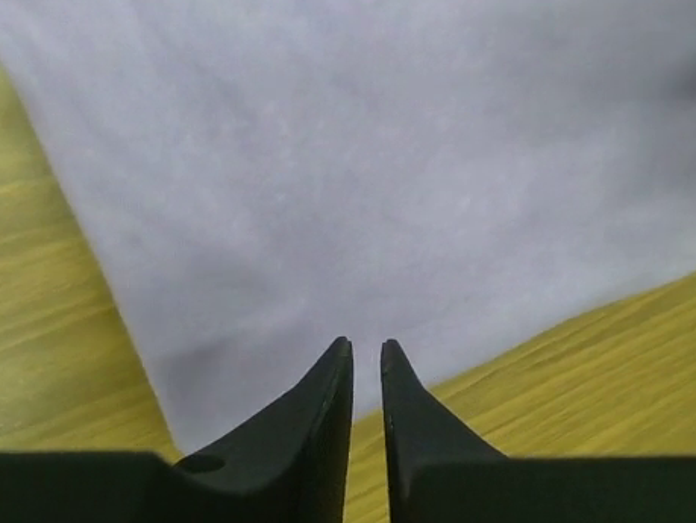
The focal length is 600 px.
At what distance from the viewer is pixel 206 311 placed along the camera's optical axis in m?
0.18

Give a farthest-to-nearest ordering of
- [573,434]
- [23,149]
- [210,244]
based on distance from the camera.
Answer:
[573,434] > [210,244] > [23,149]

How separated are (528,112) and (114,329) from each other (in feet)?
0.50

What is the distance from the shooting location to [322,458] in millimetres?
95

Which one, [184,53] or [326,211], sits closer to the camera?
[184,53]

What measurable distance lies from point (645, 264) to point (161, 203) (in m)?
0.19

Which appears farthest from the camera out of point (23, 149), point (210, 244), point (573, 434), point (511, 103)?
point (573, 434)

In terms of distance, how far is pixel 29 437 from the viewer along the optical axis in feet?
0.58

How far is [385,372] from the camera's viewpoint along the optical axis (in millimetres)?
118

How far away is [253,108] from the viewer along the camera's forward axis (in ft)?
0.58

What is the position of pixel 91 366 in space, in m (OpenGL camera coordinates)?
(-0.075, -0.031, -0.178)

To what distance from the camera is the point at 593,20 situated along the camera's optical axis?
205mm

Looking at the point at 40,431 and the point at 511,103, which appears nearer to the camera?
the point at 40,431

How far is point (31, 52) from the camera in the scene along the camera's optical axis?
6.15 inches

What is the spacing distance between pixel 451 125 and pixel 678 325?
15.0 cm

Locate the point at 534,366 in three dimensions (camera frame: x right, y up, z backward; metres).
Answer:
(0.076, -0.042, -0.235)

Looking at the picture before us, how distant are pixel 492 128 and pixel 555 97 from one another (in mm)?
28

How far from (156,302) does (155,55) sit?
7.0cm

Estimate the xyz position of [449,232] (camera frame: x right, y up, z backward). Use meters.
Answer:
(0.036, 0.010, -0.208)

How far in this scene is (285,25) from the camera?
174 mm

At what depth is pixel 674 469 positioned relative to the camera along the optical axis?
0.03 metres

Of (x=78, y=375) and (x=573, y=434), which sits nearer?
(x=78, y=375)

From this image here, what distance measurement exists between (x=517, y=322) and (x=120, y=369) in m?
0.14
